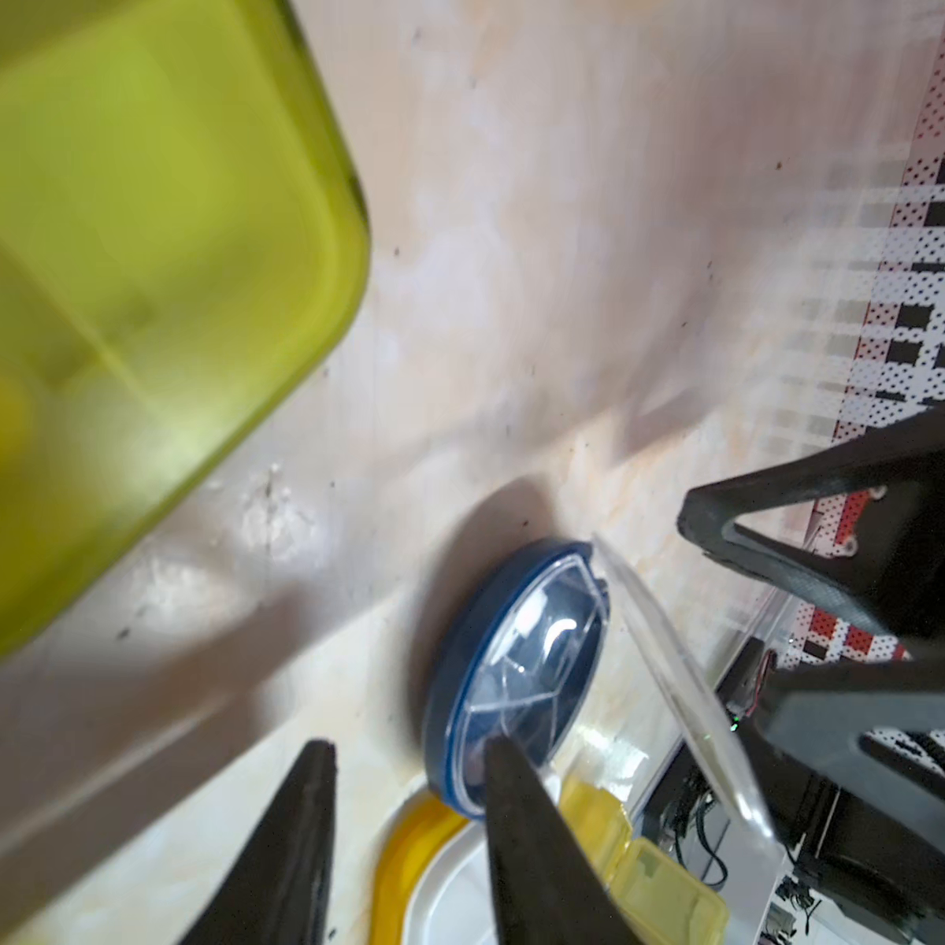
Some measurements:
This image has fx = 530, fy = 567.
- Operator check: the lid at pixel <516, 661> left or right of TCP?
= right
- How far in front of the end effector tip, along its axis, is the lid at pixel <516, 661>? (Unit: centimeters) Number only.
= 3.9
